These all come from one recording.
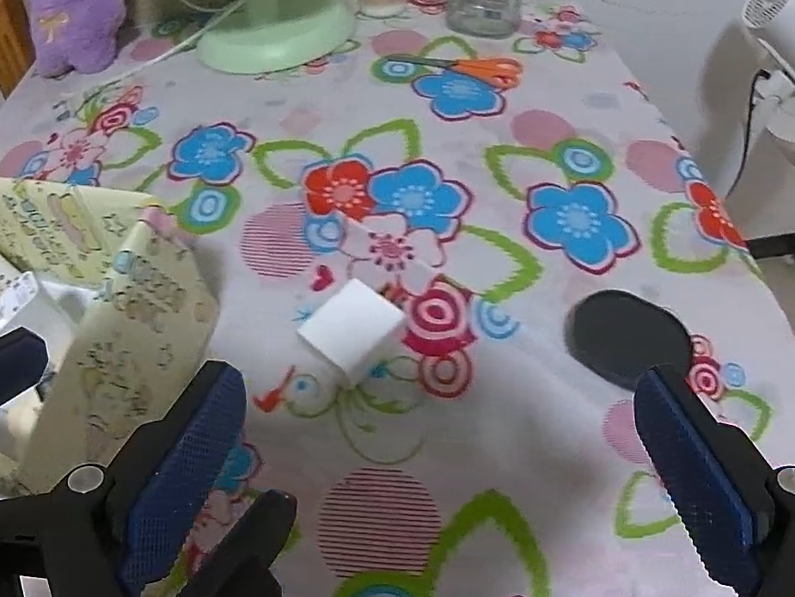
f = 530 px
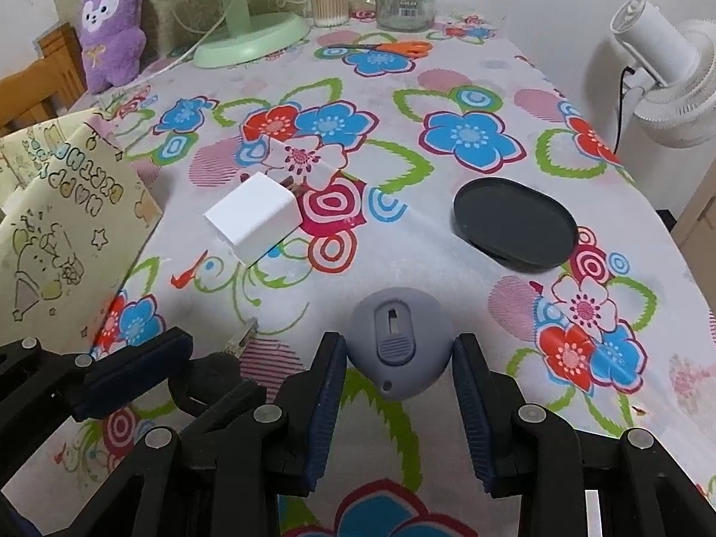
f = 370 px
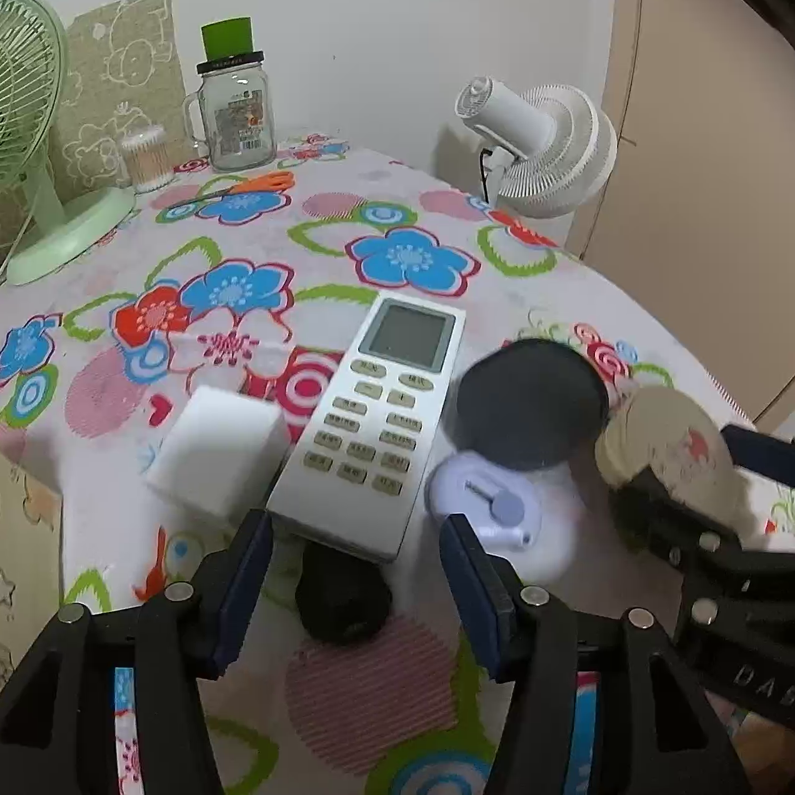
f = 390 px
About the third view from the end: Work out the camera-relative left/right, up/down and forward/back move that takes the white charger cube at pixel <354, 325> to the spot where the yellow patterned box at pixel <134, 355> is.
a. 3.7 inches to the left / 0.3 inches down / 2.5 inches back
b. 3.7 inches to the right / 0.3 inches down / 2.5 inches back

a

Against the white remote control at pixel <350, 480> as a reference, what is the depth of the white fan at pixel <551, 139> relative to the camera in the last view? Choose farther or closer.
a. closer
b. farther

b

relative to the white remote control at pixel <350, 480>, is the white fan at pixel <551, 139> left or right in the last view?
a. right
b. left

a

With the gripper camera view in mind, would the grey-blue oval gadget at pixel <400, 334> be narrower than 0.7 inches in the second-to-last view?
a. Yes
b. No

b

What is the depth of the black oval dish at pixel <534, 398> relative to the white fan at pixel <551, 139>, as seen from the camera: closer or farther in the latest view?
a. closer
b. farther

a

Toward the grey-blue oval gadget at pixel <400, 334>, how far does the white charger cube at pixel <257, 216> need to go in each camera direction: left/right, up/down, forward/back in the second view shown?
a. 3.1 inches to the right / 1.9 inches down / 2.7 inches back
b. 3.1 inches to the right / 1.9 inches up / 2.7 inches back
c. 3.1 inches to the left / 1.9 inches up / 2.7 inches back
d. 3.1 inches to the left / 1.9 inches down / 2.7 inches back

a

